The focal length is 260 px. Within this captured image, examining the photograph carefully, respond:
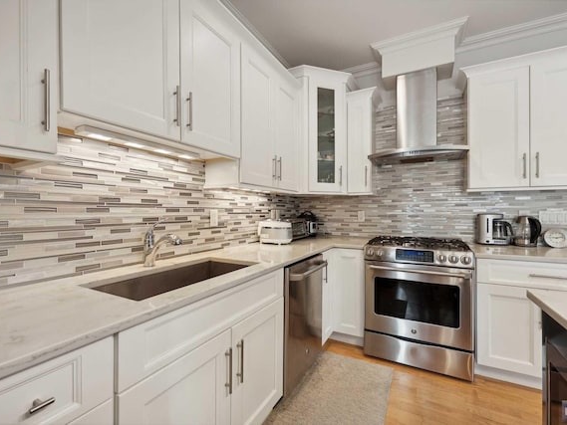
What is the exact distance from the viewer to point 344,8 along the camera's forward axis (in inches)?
74.6

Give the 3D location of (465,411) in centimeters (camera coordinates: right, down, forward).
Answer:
(111, 121, 154)

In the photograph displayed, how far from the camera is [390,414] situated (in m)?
1.54

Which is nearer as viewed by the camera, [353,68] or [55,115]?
[55,115]

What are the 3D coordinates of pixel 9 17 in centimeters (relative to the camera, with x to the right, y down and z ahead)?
(-77, -55, 78)

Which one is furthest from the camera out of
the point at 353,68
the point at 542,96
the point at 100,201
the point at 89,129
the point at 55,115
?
the point at 353,68

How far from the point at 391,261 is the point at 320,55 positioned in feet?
6.61

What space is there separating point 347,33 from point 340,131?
79 centimetres

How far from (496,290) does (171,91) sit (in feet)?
7.61

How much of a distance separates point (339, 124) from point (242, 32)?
119cm

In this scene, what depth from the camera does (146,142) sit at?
1.24 metres

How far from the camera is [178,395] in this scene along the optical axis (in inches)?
36.6

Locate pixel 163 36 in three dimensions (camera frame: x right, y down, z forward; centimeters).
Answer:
(-52, -78, 118)

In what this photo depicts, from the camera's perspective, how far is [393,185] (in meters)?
2.61

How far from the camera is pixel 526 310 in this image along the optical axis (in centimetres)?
168

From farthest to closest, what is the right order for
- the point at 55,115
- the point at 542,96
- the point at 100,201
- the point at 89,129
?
the point at 542,96 > the point at 100,201 > the point at 89,129 > the point at 55,115

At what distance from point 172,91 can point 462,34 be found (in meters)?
2.39

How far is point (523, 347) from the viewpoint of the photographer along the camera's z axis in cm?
169

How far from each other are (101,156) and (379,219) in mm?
2348

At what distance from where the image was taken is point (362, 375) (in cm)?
189

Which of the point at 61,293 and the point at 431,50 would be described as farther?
the point at 431,50

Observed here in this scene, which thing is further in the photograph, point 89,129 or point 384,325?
point 384,325

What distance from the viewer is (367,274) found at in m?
2.11
